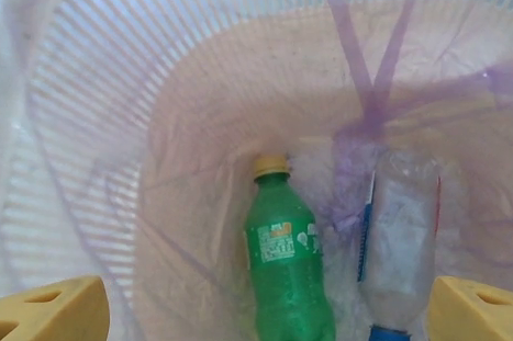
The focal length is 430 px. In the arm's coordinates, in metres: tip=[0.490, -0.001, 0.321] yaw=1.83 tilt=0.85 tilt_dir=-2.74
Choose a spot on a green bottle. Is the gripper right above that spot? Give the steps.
Green bottle: at (294, 314)
Going straight down, the gripper lands at: (323, 305)
Gap right in the image ≈ -0.021 m
Gap up in the image ≈ -0.007 m
Image right, in the arm's axes = (cos(yaw), sin(yaw)) = (cos(1.83), sin(1.83)) = (-0.256, 0.967)
Image up, in the arm's axes = (-sin(yaw), cos(yaw)) = (-0.967, -0.256)
Move = gap right × image right + gap up × image up = -0.021 × (-0.256, 0.967) + (-0.007) × (-0.967, -0.256) = (0.012, -0.019) m
New position = tip + move = (0.490, -0.001) + (0.012, -0.019) = (0.502, -0.020) m
Distance to move = √(0.012² + (-0.019)²) = 0.022 m
Lined up (within 0.02 m)? 0.022 ≥ 0.02, so no
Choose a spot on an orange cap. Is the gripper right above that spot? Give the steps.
Orange cap: at (268, 165)
Going straight down, the gripper lands at: (323, 305)
Gap right in the image ≈ -0.044 m
Gap up in the image ≈ 0.116 m
Image right, in the arm's axes = (cos(yaw), sin(yaw)) = (cos(1.83), sin(1.83)) = (-0.256, 0.967)
Image up, in the arm's axes = (-sin(yaw), cos(yaw)) = (-0.967, -0.256)
Move = gap right × image right + gap up × image up = -0.044 × (-0.256, 0.967) + 0.116 × (-0.967, -0.256) = (-0.101, -0.072) m
New position = tip + move = (0.490, -0.001) + (-0.101, -0.072) = (0.389, -0.073) m
Distance to move = √((-0.101)² + (-0.072)²) = 0.124 m
Lined up (within 0.02 m)? 0.124 ≥ 0.02, so no
